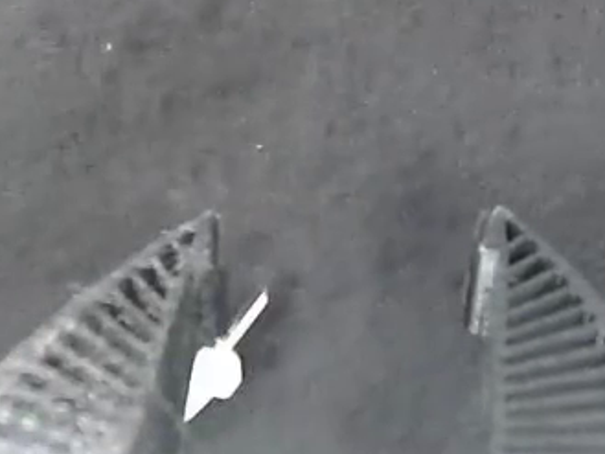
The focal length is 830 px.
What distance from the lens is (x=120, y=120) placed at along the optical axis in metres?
0.164

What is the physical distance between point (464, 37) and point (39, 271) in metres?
0.094

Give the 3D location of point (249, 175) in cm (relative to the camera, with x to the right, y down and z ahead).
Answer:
(-1.0, -1.0, 15.9)

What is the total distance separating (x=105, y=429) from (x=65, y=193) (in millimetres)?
83

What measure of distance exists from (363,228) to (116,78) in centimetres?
5.8

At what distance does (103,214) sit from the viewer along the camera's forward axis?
16.4cm

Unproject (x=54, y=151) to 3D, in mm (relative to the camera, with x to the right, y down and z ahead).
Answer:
(-50, -15, 166)

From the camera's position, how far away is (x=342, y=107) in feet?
0.513

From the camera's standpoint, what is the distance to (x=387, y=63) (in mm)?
155

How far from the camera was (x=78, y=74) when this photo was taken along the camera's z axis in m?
0.166

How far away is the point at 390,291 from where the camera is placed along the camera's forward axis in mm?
153

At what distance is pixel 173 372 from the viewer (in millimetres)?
106

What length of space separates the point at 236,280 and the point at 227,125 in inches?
1.16

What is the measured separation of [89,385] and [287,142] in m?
0.073

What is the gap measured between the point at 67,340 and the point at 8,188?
0.251ft

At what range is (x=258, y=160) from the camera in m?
0.159

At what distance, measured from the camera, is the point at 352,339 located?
0.505 feet

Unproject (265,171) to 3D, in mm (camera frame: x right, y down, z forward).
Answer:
(-7, -10, 158)
